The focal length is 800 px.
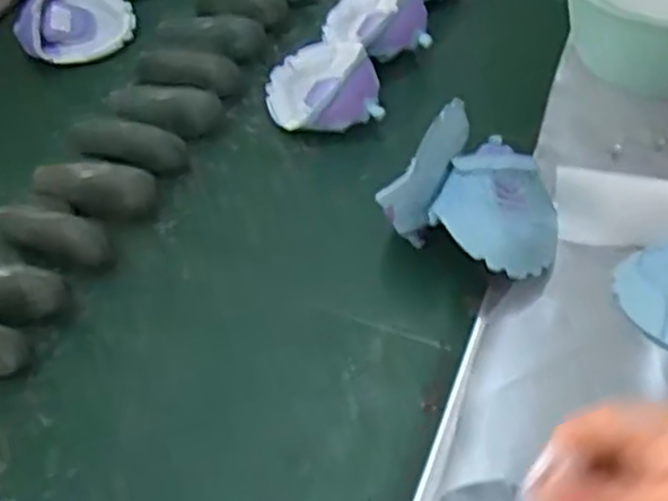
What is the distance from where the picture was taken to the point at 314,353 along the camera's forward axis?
0.762m

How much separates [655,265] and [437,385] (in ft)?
0.743

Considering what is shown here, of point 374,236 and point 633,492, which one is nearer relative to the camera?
point 633,492

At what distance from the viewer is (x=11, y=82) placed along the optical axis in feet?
3.526

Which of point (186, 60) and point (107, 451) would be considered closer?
point (107, 451)

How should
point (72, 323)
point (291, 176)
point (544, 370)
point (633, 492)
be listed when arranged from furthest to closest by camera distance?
1. point (291, 176)
2. point (72, 323)
3. point (544, 370)
4. point (633, 492)

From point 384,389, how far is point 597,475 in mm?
449

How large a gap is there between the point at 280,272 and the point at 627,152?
0.408 m

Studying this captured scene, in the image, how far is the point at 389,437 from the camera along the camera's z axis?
701 millimetres

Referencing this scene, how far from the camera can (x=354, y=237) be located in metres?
0.846

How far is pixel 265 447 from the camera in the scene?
696mm

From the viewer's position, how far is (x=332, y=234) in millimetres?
850

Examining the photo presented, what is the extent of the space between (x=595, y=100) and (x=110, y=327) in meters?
0.598

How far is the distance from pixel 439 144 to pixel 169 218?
32.2cm

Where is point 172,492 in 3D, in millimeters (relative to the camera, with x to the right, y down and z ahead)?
(-134, 200, 666)

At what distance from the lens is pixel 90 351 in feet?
2.558

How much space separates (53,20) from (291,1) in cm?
32.4

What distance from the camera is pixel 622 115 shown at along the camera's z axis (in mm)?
911

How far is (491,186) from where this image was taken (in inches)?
29.92

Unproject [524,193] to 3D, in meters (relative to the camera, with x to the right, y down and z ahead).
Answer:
(0.184, -0.055, 0.763)

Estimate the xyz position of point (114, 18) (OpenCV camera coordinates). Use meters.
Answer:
(-0.302, -0.320, 1.114)

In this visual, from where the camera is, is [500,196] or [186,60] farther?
[186,60]

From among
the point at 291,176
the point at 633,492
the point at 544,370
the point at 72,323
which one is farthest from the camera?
the point at 291,176
